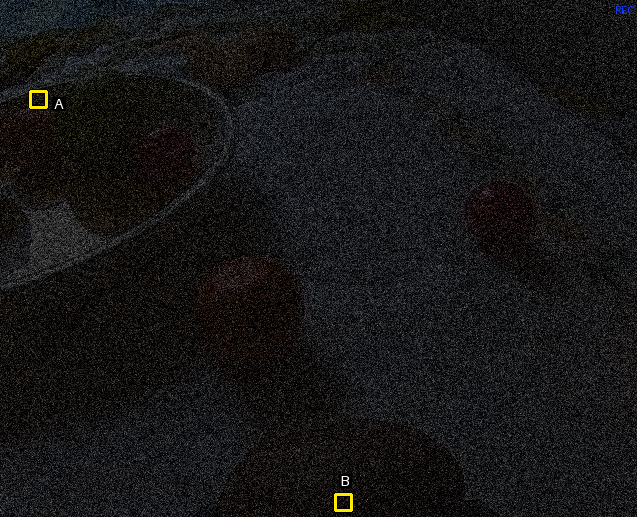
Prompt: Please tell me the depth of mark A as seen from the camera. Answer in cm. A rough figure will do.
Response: 31 cm

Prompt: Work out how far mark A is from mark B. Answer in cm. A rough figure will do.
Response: 30 cm

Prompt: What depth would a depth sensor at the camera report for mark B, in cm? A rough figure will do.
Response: 11 cm

